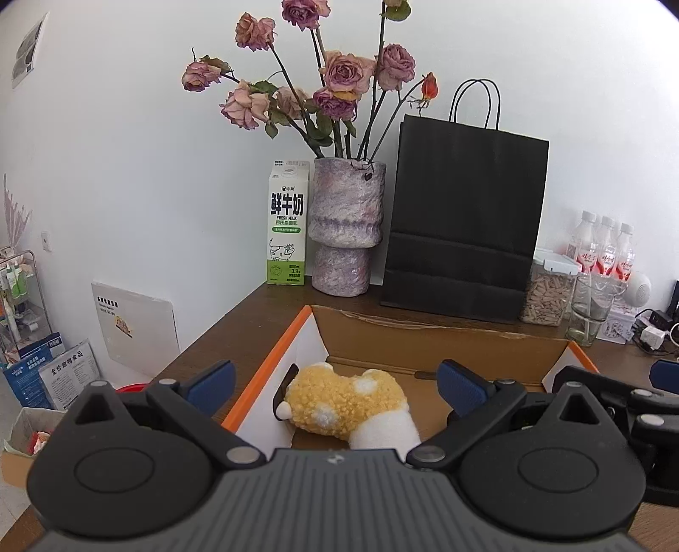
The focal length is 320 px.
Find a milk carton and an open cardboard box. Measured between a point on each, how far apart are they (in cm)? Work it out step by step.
Milk carton: at (287, 225), depth: about 57.0 cm
Open cardboard box: at (446, 344), depth: about 34.5 cm
Gap across the image: about 27.8 cm
Depth gap = 57.0 - 34.5 = 22.5 cm
Straight-line distance = sqrt(gap across the image^2 + depth gap^2) = sqrt(27.8^2 + 22.5^2) = 35.8 cm
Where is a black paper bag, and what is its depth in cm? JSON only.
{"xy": [463, 221], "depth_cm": 48.6}
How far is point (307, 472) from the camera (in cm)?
5.4
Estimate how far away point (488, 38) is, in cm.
43.9
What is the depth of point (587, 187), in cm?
48.9
